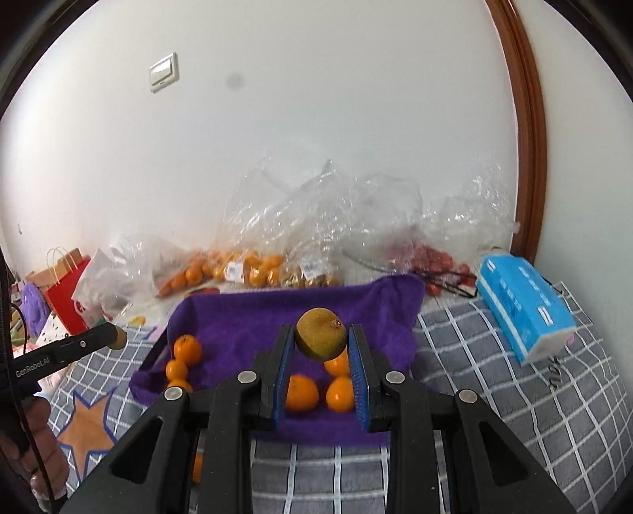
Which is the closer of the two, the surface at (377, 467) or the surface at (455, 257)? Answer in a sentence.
The surface at (377, 467) is nearer the lens.
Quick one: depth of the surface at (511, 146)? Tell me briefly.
Looks like 36.4 centimeters.
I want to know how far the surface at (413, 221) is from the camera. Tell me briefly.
Estimated at 31.3 centimeters.
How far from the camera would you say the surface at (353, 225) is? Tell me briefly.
Looks like 35.8 centimeters.
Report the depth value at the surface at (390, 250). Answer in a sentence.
Its depth is about 35.7 centimeters.
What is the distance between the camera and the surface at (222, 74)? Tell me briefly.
Maybe 35.2 centimeters.
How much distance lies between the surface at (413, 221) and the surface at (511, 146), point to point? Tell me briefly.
Close to 36.4 centimeters.
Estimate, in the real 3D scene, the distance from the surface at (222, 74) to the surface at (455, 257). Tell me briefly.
Best guess: 58.3 centimeters.
